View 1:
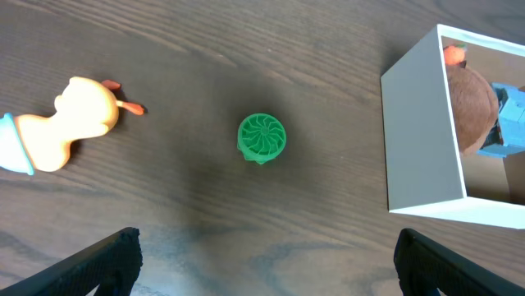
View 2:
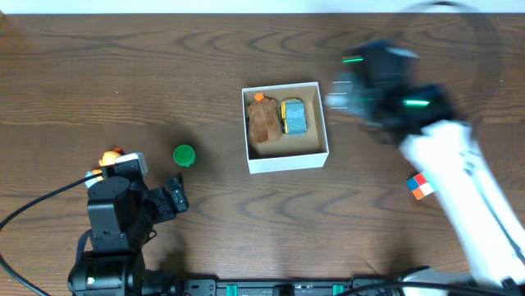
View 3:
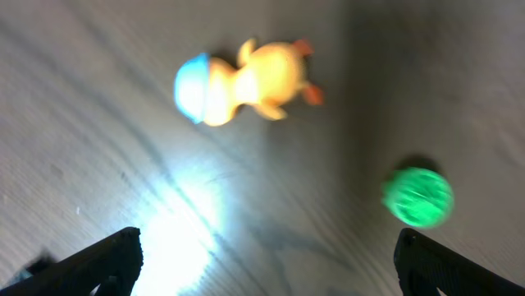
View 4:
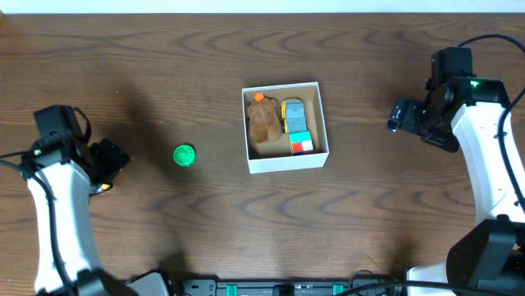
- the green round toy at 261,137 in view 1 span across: 5.1 cm
